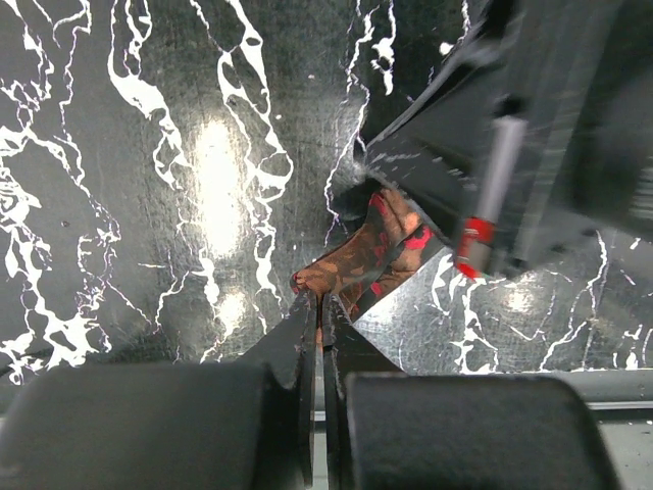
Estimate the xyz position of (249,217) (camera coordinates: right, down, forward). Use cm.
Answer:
(-4.4, -1.7, 22.5)

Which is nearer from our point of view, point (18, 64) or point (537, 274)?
point (18, 64)

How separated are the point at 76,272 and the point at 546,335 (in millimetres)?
294

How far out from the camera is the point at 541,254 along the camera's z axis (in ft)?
0.40

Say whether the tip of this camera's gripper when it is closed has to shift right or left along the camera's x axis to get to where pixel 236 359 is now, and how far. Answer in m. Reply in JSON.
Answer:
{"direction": "left", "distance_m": 0.017}

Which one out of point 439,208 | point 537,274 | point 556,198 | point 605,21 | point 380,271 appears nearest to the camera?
point 605,21

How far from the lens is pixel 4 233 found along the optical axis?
0.22m

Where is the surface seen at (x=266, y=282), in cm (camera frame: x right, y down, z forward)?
(-3.7, 2.0, 23.8)

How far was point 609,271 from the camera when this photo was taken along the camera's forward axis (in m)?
0.24

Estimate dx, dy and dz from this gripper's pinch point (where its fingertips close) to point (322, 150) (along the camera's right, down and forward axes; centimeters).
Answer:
(-0.1, -7.2, 6.6)

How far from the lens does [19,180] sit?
0.21m

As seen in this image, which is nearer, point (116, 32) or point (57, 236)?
point (116, 32)

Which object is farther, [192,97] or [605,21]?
[192,97]

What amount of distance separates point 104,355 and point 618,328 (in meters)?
0.33

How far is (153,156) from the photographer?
21.3 centimetres

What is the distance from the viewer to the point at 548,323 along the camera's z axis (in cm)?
25.3

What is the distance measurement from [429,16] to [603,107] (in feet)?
0.44

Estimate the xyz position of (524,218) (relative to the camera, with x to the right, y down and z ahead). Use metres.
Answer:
(0.052, -0.008, 0.105)

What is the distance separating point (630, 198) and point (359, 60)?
0.488ft

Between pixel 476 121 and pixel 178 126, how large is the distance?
15.1 cm

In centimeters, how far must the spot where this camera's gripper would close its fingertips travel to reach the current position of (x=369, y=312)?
10.3

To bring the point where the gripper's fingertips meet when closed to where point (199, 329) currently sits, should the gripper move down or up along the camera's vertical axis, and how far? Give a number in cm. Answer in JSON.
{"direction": "down", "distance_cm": 3.1}

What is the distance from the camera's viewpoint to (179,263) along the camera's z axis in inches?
9.17

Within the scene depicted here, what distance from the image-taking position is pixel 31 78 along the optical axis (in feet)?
0.65

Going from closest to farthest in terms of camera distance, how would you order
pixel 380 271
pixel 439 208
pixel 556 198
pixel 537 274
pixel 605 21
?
pixel 605 21, pixel 556 198, pixel 439 208, pixel 380 271, pixel 537 274

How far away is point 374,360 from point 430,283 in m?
0.17

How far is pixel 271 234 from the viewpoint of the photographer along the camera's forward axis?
229 millimetres
